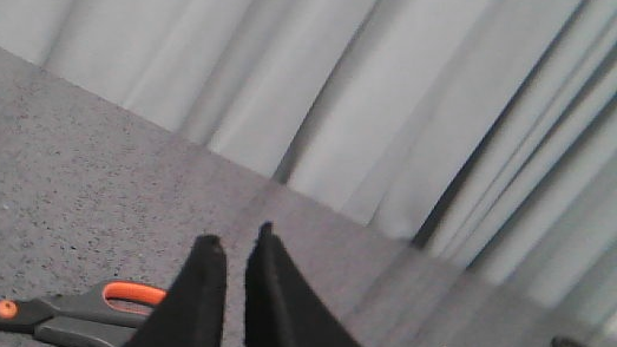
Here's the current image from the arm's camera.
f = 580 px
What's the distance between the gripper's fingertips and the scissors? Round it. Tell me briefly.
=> Around 0.22 m to the scissors.
